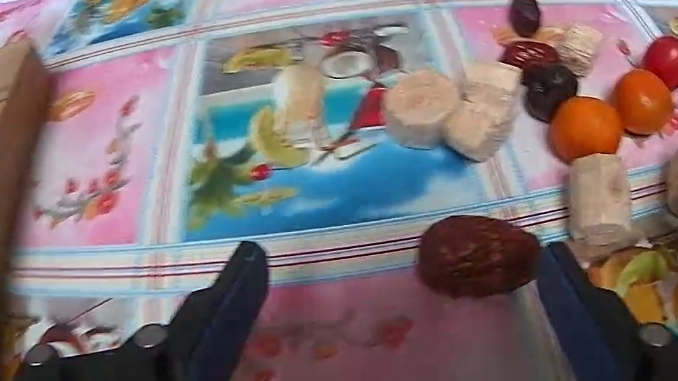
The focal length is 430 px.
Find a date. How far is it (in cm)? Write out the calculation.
Pixel: (479, 256)
Endpoints: (477, 298), (479, 215)
Size in pixels = sqrt((479 - 477)^2 + (298 - 215)^2) = 83 px
Physical size ≈ 2.8 cm
Depth = focal length * physical size / size in pixels = 430 * 2.8 / 83 = 14.5 cm
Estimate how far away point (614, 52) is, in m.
0.236
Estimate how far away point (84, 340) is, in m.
0.121
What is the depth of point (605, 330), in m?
0.074
